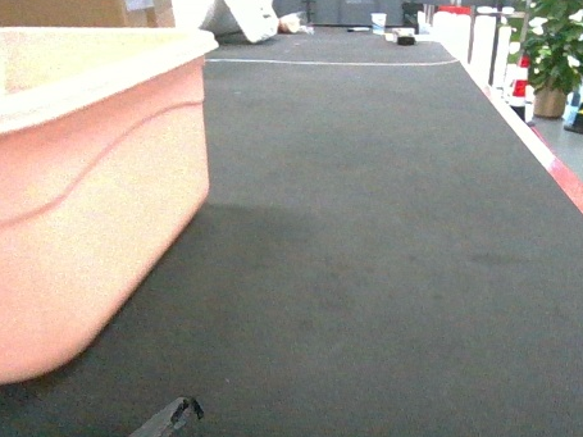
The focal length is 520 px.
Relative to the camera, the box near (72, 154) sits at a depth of 24.3 centimetres.
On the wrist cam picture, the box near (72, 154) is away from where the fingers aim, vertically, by 0.7 centimetres up.
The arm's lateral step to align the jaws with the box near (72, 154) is 14.7 centimetres left.
